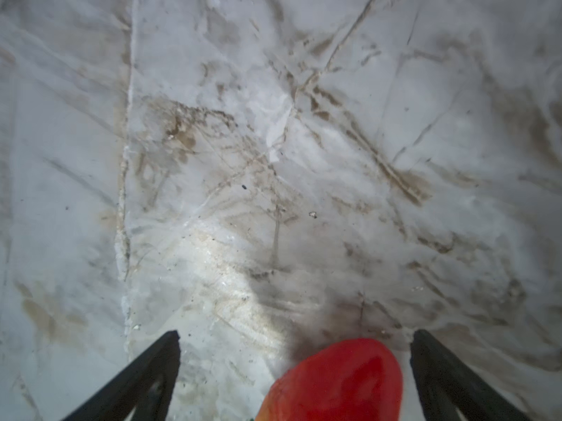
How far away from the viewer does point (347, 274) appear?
0.124m

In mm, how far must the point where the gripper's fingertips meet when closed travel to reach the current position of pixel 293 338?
41

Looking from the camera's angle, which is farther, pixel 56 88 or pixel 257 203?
pixel 56 88

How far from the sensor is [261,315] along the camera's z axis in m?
0.136

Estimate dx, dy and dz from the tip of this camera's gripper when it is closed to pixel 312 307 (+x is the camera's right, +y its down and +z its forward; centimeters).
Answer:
(1.2, 0.0, 3.5)

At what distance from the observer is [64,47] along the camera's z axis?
15.3 centimetres

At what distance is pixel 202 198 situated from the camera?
13.9 cm

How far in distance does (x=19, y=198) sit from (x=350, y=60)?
0.723 feet

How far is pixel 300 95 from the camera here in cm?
12.5

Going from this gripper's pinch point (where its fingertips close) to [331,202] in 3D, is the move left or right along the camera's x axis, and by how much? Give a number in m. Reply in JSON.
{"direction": "right", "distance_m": 0.021}

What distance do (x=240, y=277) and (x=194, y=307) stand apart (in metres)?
0.034

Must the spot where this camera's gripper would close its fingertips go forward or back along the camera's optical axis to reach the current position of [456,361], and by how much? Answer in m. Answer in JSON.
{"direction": "back", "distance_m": 0.024}

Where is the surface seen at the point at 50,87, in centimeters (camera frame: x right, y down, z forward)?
(-14.3, -7.2, 15.7)

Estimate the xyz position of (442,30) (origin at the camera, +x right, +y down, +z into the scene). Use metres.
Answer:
(0.079, -0.082, 0.109)

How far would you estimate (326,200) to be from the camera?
12.5 cm

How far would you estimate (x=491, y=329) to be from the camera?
111mm

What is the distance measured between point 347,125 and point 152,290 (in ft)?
0.473

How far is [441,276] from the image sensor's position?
11.4 centimetres

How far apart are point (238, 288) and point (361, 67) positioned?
12.9cm

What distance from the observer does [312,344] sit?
13.0 cm

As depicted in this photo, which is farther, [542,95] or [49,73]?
[49,73]

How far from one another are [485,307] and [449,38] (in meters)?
0.125

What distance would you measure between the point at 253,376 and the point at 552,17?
0.741 ft

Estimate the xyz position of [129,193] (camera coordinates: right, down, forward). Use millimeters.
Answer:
(-91, -10, 149)

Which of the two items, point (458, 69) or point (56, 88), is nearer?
point (458, 69)
